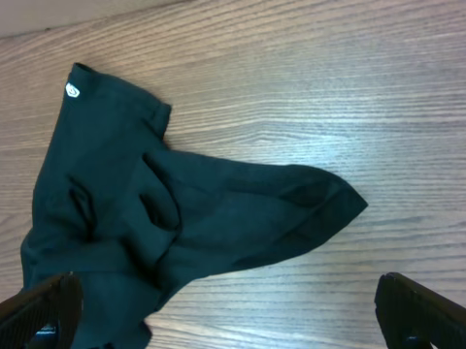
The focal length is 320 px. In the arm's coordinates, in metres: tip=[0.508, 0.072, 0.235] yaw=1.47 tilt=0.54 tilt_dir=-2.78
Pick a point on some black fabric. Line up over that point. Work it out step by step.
Black fabric: pixel (156, 217)
Spot straight below the gripper: (287, 219)
Offset right in the image: about -0.143 m
Offset up in the image: about -0.001 m
Image right, in the arm's axes = (cos(yaw), sin(yaw)) = (cos(1.47), sin(1.47)) = (0.101, 0.995)
Image up, in the arm's axes = (-sin(yaw), cos(yaw)) = (-0.995, 0.101)
Move = offset right * image right + offset up * image up = -0.143 * (0.101, 0.995) + (-0.001) * (-0.995, 0.101) = (-0.013, -0.142) m
Target = tip + move = (0.508, 0.072) + (-0.013, -0.142) = (0.495, -0.070) m
Length of the move = sqrt((-0.013)^2 + (-0.142)^2) = 0.143 m
Lined up to begin with (within 0.02 m)? 0.143 >= 0.02, so no
